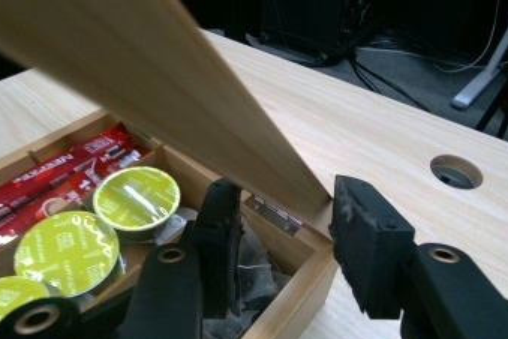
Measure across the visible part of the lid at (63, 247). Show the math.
Real size ≈ 5.3 cm
Edge pixels: (29, 232), (111, 269)
Size in pixels = √((111 - 29)² + (269 - 232)²) = 90 px
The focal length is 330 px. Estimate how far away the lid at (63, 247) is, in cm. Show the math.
Depth = focal length · real size / size in pixels = 330 · 5.3 / 90 = 19.4 cm
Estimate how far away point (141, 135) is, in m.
0.255
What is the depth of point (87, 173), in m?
0.220
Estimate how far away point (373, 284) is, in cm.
7.5
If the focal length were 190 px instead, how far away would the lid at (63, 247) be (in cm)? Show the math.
Depth = focal length · real size / size in pixels = 190 · 5.3 / 90 = 11.2 cm
